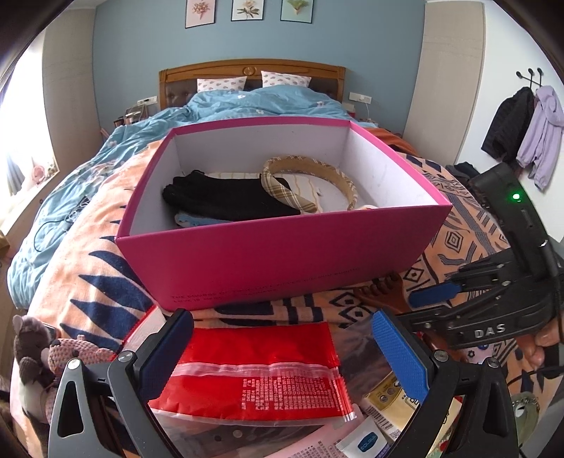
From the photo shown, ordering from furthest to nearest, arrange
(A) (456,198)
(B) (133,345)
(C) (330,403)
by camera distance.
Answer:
1. (A) (456,198)
2. (B) (133,345)
3. (C) (330,403)

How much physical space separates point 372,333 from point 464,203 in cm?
46.7

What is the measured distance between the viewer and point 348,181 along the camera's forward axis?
315 millimetres

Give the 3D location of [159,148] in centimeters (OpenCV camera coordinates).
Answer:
(-14.7, -11.8, 20.7)

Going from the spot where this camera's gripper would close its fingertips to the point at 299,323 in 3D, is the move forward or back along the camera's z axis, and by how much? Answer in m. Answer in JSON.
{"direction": "forward", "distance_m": 0.051}

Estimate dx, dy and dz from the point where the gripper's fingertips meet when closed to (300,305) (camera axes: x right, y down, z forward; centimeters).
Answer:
(1.7, 2.1, 7.6)

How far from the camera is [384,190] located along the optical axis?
273mm

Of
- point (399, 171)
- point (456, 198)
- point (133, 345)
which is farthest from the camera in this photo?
point (456, 198)

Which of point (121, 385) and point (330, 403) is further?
point (330, 403)

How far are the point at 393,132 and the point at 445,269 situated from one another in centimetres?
242.7

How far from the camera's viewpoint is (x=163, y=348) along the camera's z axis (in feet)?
0.237

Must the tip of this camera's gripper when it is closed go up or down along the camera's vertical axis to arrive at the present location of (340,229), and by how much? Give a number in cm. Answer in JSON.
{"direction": "up", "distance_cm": 4.8}

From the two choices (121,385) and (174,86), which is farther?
(174,86)

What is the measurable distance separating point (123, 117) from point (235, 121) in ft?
7.532

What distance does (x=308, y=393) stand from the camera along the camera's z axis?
0.368 feet

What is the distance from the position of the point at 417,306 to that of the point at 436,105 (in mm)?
2265

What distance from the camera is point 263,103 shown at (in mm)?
1255

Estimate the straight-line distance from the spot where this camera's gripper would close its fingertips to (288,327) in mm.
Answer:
48

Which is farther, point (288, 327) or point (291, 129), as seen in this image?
point (291, 129)

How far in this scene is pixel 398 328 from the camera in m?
0.084

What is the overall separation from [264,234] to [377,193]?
22.7cm

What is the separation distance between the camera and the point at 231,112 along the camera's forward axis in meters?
1.054

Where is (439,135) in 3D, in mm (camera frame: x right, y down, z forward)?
(1460, -1056, 1431)

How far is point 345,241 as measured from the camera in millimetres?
162

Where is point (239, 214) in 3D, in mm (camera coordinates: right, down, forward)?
(-52, -40, 254)

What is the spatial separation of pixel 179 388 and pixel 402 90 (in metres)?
2.689

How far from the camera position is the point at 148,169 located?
0.178 meters
